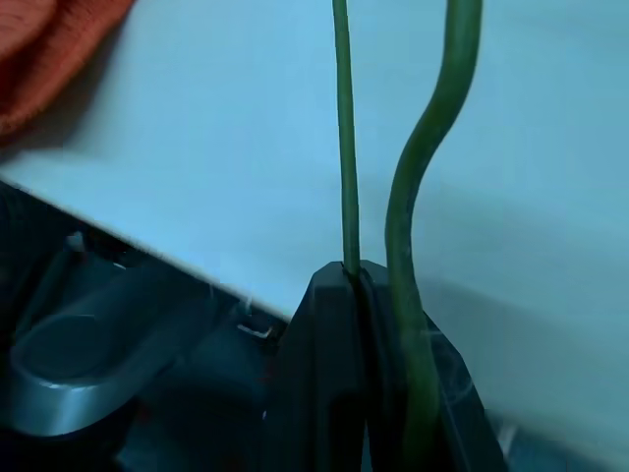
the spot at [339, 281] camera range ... 7.8 cm.
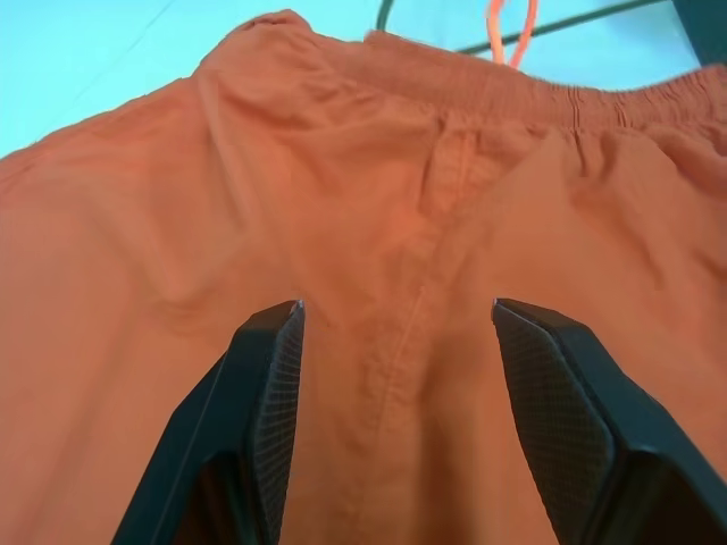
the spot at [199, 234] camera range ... 17.0 cm.
